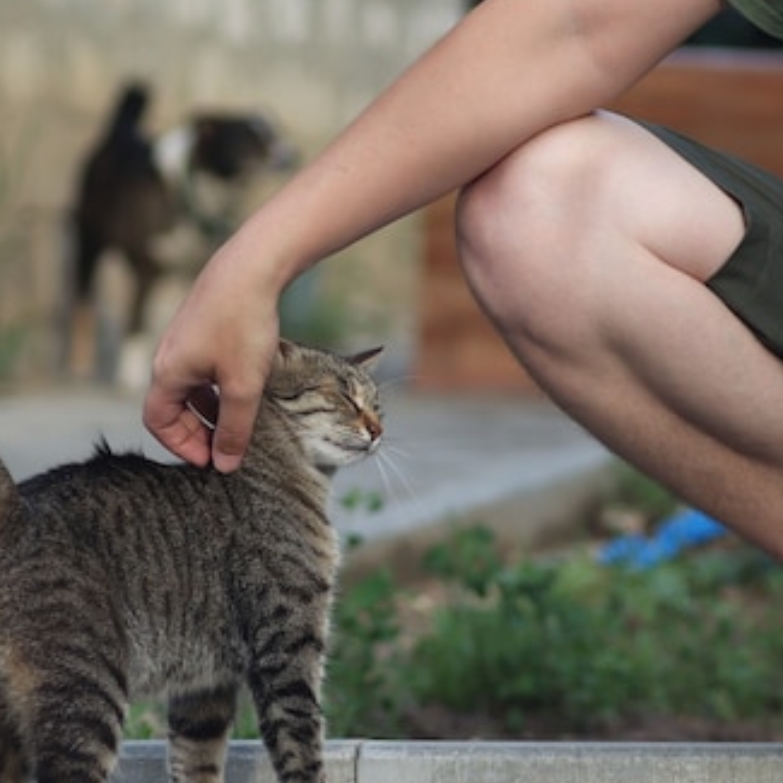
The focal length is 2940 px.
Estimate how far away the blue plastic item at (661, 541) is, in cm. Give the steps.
Endpoints: (606, 563), (712, 519)
Real size ≈ 32.2 cm
Size in the image = √((712 - 606)² + (563 - 519)²) = 115 px
Depth = focal length × real size / size in the image = 2940 × 32.2 / 115 = 823.2 cm
